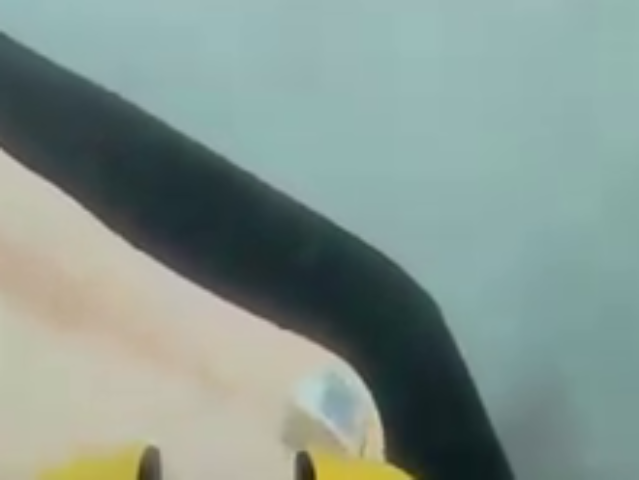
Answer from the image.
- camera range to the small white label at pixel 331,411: 178 mm.
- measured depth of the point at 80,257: 167 mm.
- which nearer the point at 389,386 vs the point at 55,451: The point at 55,451.
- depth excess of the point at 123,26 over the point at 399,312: 144 mm.
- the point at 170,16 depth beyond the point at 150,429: 419 mm.
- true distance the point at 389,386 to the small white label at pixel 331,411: 97 mm.
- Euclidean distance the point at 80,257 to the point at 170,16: 467 mm.
